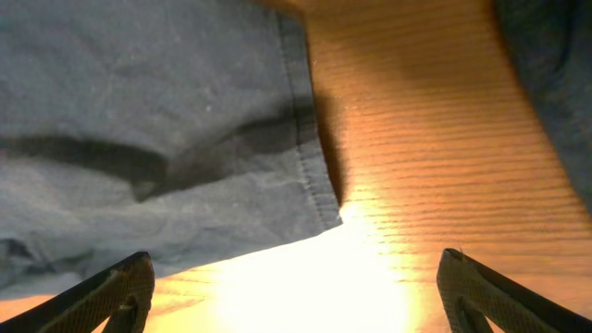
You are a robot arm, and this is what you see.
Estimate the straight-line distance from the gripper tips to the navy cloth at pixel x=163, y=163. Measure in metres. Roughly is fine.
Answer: 0.14 m from the fingertips.
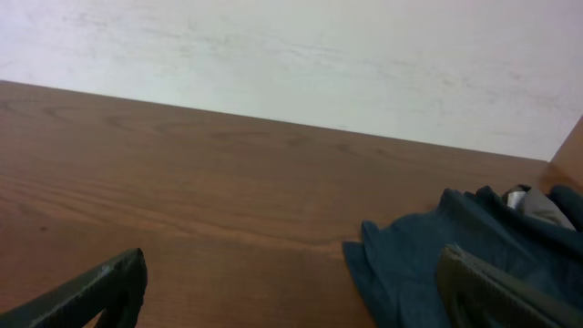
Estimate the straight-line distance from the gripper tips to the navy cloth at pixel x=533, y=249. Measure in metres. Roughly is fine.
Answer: 0.36 m from the fingertips.
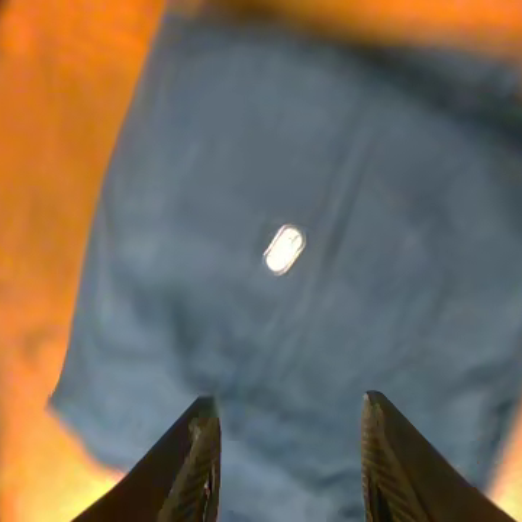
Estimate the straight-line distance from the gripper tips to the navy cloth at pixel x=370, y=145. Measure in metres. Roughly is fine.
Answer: 0.20 m from the fingertips.
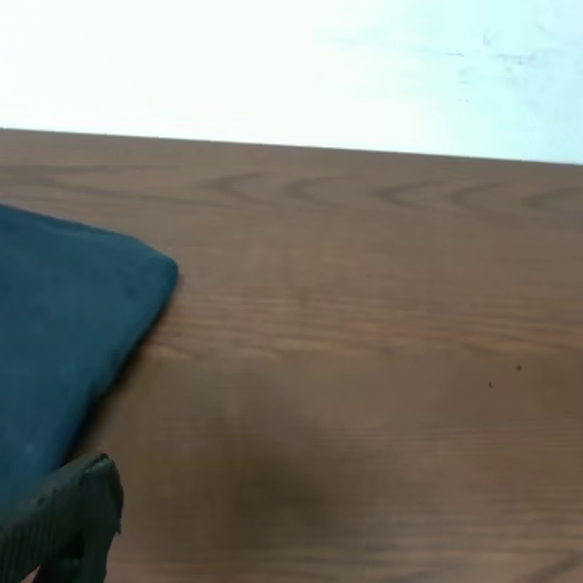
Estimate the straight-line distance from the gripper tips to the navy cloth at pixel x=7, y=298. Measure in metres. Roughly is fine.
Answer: 0.37 m from the fingertips.
